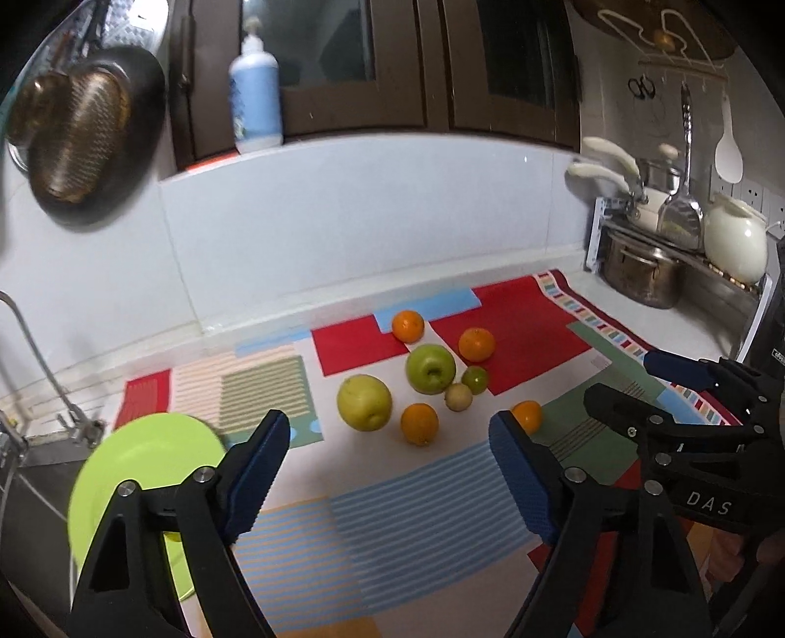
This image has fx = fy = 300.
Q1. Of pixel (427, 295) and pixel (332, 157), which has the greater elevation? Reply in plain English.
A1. Pixel (332, 157) is higher.

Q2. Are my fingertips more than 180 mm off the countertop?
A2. No.

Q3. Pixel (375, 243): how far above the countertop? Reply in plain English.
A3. Its height is 102 mm.

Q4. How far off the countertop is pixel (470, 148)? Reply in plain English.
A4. Its height is 227 mm.

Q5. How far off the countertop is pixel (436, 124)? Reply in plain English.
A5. It's 268 mm up.

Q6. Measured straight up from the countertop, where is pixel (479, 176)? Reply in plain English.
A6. Its height is 185 mm.

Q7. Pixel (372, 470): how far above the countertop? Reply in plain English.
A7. It's 0 mm up.

